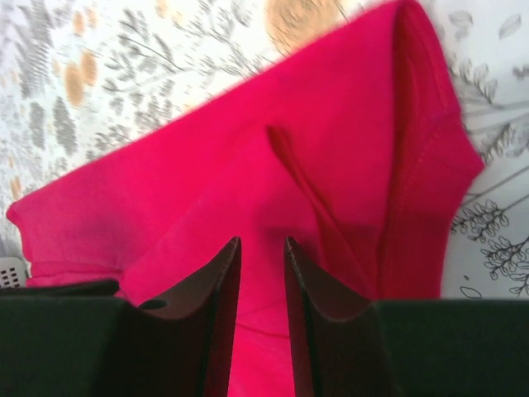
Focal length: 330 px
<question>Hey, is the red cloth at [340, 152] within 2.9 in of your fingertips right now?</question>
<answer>yes</answer>
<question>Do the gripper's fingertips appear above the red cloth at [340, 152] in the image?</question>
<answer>no</answer>
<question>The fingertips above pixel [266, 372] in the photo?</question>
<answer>yes</answer>
